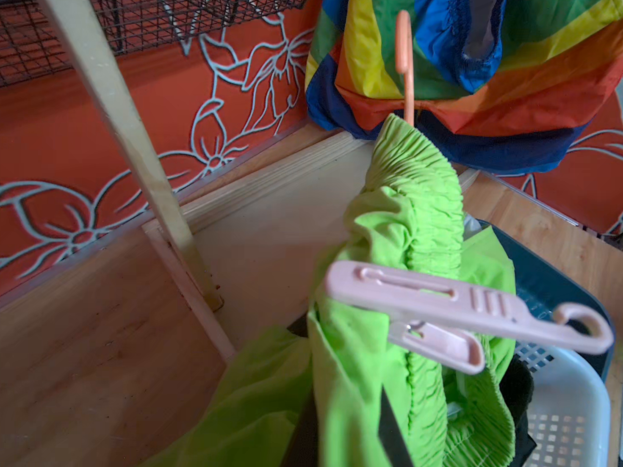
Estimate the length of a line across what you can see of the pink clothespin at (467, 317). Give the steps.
True size ~ 3.3 cm
Edge pixels: (457, 370), (474, 284)
Size in the image = sqrt((474 - 457)**2 + (370 - 284)**2) = 88 px
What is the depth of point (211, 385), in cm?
33.6
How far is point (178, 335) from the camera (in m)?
0.361
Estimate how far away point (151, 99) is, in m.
0.402
